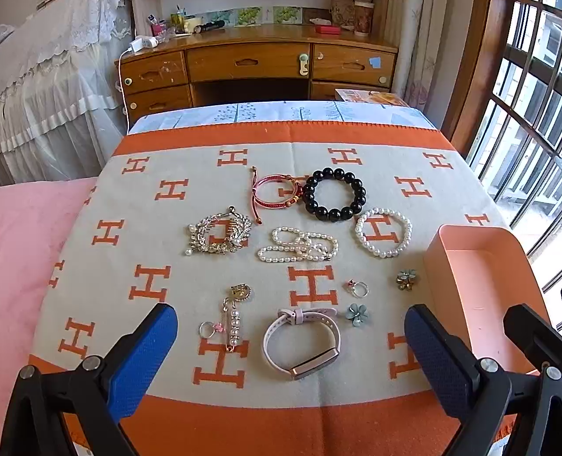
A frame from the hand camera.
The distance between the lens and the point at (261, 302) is 25.1 cm.
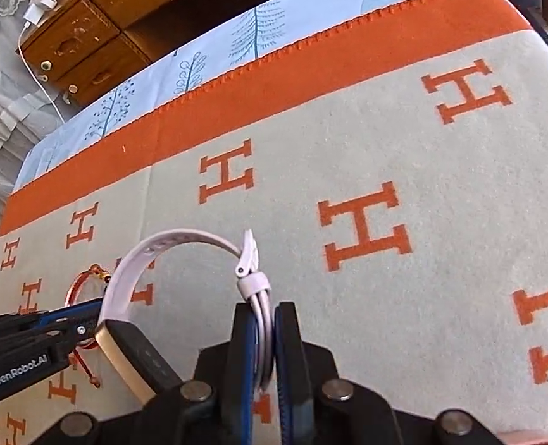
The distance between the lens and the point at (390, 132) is 22.3 cm.
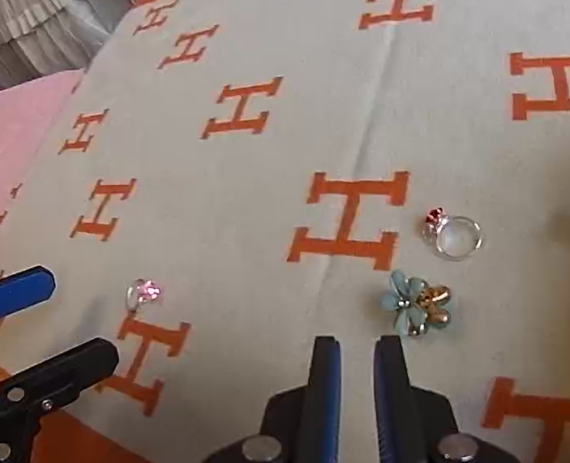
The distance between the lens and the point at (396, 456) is 7.7 cm.
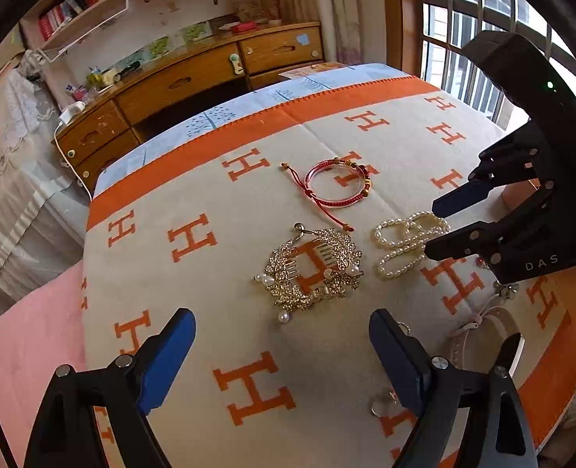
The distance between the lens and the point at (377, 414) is 11.6 cm.
